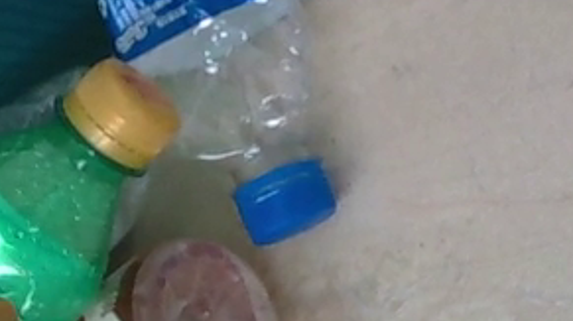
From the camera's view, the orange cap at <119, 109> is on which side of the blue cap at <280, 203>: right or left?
left
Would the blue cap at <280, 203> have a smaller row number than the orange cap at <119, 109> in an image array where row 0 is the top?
no
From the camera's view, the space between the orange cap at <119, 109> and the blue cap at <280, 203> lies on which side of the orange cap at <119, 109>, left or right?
right
